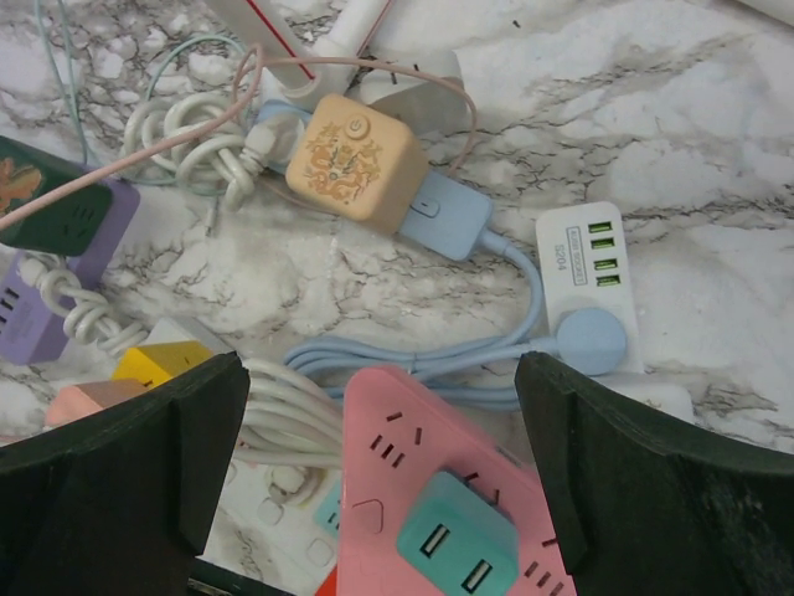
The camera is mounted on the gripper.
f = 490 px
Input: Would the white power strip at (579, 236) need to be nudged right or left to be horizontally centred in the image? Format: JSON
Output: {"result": "left"}
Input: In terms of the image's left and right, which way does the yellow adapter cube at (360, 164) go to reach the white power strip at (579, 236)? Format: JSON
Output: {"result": "right"}
